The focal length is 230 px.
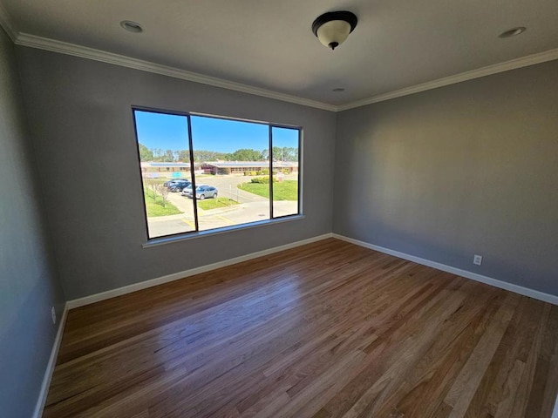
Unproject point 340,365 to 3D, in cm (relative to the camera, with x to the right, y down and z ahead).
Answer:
(47, 118, 172)

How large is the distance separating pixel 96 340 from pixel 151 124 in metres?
2.27

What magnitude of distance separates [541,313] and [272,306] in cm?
273

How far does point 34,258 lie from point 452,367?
3235mm

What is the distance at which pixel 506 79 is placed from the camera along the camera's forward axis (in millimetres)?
2562

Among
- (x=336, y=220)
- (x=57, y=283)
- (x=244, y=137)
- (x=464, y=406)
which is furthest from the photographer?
(x=336, y=220)

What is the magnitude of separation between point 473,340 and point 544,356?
17.4 inches

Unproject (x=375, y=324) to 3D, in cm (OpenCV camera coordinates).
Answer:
(92, 110, 217)

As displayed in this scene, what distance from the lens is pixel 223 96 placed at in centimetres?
310

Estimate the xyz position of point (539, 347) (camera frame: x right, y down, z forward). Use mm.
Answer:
(2136, 1141, 1870)

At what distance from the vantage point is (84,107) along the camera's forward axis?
2264 millimetres

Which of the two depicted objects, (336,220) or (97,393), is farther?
(336,220)

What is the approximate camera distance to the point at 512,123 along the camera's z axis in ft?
8.43

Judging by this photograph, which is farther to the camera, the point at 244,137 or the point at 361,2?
the point at 244,137

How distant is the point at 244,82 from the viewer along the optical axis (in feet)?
10.2

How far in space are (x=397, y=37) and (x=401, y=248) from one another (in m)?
2.93

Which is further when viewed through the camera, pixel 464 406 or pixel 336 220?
pixel 336 220

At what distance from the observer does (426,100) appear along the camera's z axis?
3.21 metres

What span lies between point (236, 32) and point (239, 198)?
2.18 metres

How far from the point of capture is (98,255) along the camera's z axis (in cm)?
250

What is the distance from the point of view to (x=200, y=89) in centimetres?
291

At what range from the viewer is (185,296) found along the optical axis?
8.71 feet

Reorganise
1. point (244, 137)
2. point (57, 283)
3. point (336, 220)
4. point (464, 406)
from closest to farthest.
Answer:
1. point (464, 406)
2. point (57, 283)
3. point (244, 137)
4. point (336, 220)
